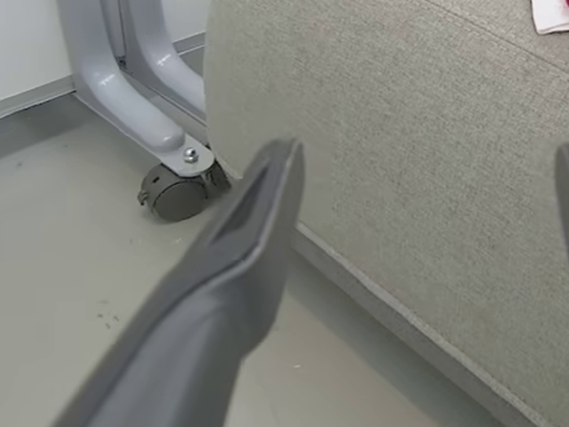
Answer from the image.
How much more remote from the camera is the spot at (194, 73) than the spot at (13, 300) in cm? Digits only.
Answer: 13.8
From the spot at (300, 418), how far is the spot at (397, 254) in cm? Digits only.
Answer: 19.3
From this vantage point, how far off is the spot at (397, 254) in cm? Digits only.
Answer: 44.8
farther from camera: the spot at (25, 82) or the spot at (300, 418)?
Answer: spot at (25, 82)
Please tell me the depth of the spot at (395, 315) as seen from the camera. Answer in cm. Digits only.
Answer: 50.0
